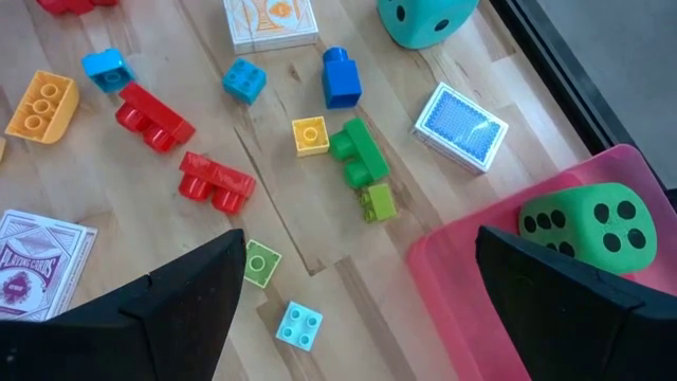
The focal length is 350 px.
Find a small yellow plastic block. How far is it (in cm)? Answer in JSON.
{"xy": [40, 120], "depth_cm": 30.3}
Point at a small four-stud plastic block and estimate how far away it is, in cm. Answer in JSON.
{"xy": [302, 321], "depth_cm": 30.0}
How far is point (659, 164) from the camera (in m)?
1.469
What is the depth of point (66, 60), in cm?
34.0
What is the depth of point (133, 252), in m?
0.309
